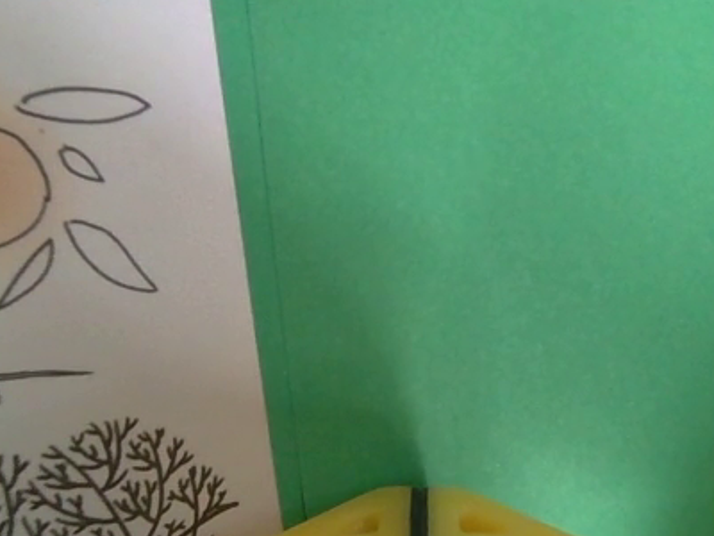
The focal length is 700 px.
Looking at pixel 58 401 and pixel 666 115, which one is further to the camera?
pixel 666 115

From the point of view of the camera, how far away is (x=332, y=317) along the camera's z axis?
8.2 centimetres

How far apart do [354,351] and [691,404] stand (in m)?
0.061

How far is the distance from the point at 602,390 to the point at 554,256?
0.92 inches

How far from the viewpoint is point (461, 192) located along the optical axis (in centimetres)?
8.5

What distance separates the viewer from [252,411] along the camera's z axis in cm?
8.1

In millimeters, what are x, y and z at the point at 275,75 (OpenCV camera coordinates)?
(-9, -20, 74)

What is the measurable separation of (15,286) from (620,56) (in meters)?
0.077

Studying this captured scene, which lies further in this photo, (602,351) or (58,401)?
(602,351)

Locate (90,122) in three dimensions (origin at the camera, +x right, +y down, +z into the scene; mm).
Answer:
(-25, -14, 67)

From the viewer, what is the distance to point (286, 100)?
7.5 cm

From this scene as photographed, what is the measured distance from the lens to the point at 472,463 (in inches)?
3.72

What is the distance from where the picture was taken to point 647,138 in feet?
0.309

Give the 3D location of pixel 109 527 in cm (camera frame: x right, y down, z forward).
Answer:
(-2.6, 2.8, 7.5)

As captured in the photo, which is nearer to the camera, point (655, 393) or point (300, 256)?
point (300, 256)

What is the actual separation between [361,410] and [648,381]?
1.87 inches

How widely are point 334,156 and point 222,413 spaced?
0.103 ft

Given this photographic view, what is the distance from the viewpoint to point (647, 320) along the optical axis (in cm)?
10.1

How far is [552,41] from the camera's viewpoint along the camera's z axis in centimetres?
8.5

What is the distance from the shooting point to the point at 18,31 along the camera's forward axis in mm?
63

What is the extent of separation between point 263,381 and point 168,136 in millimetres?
29
